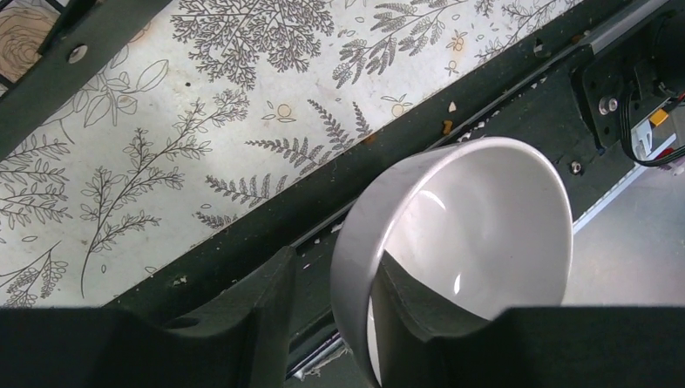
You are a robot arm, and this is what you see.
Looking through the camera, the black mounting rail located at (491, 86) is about 27.1 centimeters away.
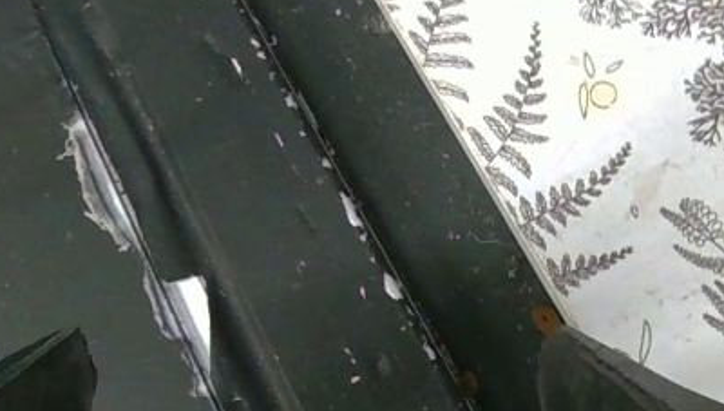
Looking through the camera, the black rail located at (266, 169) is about 23.1 centimeters away.
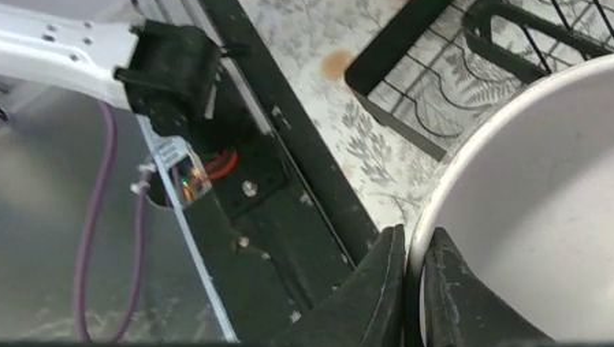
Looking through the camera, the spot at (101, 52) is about 53.5 centimeters away.
